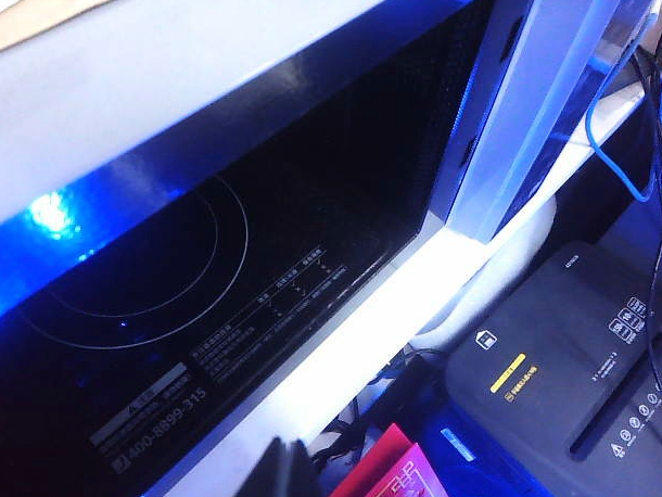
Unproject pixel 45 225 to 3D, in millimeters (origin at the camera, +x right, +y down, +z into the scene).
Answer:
(-55, -4, 96)

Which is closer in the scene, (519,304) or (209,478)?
(209,478)

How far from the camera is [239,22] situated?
4.65 inches

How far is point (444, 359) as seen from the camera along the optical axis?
2.091ft

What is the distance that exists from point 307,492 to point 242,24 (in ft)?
0.333

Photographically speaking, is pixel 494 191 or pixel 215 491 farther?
pixel 494 191

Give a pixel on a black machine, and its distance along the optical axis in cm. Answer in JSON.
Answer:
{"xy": [555, 391], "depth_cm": 58.4}

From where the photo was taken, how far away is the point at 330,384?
12.41 inches

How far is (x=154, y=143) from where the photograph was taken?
103mm

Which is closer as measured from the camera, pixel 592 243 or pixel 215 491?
pixel 215 491

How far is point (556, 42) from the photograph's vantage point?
0.806 ft

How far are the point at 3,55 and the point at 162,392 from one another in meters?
0.208

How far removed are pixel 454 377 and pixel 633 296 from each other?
0.922ft

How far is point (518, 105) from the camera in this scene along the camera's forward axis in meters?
0.284

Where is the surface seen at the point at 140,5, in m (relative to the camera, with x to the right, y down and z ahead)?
(-0.045, -0.057, 0.117)

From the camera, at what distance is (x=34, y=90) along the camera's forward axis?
0.100 m

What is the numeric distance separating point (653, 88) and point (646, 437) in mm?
388

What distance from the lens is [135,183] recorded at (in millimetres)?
107

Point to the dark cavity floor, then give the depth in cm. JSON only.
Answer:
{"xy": [198, 270], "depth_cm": 31.6}
